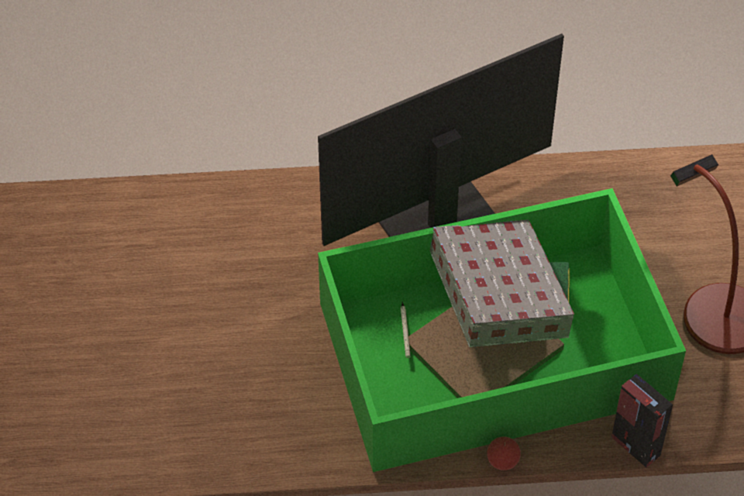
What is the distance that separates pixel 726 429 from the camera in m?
3.462

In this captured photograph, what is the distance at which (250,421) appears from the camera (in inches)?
136.82

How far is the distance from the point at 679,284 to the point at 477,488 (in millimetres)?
746

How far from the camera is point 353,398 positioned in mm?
3461

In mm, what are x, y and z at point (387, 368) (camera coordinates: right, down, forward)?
(31, 234, 3543)

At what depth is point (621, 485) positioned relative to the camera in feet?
13.478

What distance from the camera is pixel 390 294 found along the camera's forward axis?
11.976ft

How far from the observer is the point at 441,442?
3.388 meters

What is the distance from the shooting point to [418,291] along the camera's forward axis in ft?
11.991

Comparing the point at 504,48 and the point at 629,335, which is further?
the point at 504,48

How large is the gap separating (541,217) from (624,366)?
1.276 feet

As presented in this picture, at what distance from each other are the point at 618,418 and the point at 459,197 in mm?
645

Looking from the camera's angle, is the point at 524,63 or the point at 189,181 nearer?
the point at 524,63

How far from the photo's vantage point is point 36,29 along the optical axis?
496.3 centimetres

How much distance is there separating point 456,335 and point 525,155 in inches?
17.06

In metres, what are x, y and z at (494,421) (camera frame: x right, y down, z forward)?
(0.226, 0.323, 3.382)

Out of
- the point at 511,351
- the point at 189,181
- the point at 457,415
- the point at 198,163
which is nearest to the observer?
the point at 457,415
